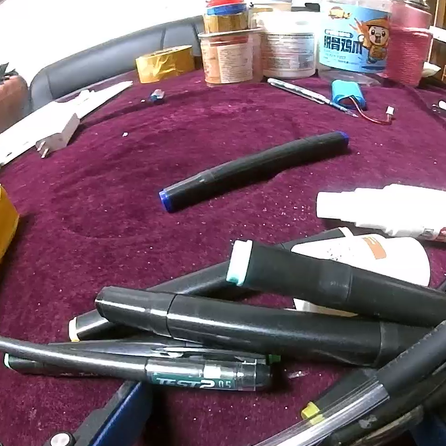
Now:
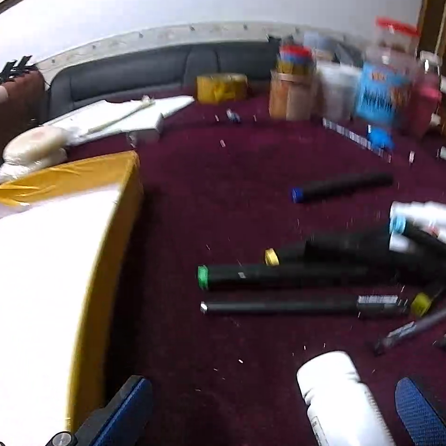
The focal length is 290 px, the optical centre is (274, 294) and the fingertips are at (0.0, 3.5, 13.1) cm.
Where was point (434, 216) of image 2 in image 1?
[398, 212]
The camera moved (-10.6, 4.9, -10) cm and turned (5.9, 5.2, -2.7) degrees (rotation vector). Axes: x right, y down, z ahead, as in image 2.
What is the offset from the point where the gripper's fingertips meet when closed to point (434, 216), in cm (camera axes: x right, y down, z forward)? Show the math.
Same point in image 1: (398, 212)
Lens distortion: too large to triangulate
Depth ≈ 25.2 cm
Right of the camera ≈ 16.2 cm
Down from the camera ≈ -7.8 cm
From the fingertips = (right, down, depth) - fingertips = (16.2, -7.8, 25.2) - (0.0, 3.5, 13.1) = (16.2, -11.3, 12.1) cm
Between the fingers? no
